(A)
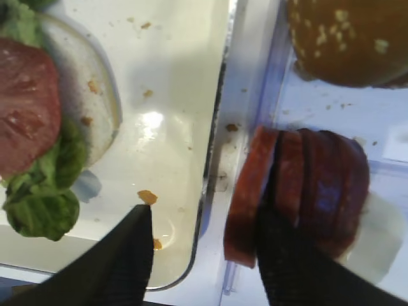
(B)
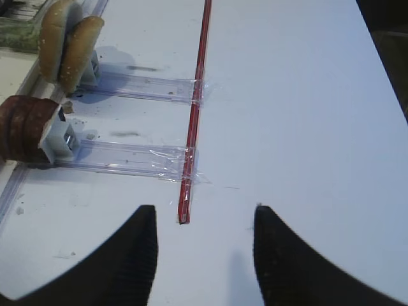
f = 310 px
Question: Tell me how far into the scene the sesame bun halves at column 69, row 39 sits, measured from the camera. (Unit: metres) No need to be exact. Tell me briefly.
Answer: 0.32 m from the camera.

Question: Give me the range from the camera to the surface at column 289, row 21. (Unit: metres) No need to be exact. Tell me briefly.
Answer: Approximately 0.51 m.

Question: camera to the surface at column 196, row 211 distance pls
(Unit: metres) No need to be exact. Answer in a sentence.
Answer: I'd say 0.30 m.

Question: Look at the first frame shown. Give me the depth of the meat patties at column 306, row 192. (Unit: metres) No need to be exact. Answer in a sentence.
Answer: The meat patties at column 306, row 192 sit about 0.12 m away.

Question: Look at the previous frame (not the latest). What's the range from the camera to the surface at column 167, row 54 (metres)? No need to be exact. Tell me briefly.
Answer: 0.16 m.

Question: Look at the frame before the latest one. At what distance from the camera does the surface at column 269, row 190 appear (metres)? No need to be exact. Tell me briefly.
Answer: Somewhere near 0.12 m.

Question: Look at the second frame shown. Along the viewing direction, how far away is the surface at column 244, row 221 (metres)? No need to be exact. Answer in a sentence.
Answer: The depth is 0.30 m.

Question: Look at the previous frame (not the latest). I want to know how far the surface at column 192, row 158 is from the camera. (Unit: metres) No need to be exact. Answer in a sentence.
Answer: It's 0.18 m away.

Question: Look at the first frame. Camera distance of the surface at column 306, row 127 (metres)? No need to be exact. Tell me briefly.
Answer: Somewhere near 0.17 m.

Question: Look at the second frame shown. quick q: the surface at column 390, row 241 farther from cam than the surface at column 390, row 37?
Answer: No.

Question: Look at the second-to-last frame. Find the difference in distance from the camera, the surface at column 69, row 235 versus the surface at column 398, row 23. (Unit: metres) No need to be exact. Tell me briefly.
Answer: About 0.13 m further away.

